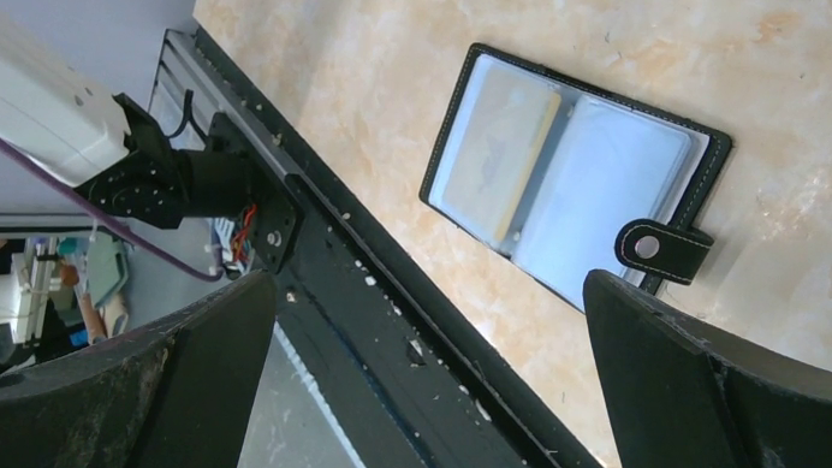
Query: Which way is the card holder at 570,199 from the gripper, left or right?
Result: right
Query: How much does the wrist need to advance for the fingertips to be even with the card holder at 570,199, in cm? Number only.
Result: 9.0
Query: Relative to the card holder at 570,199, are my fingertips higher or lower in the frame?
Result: lower
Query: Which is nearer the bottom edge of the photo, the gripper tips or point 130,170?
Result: the gripper tips
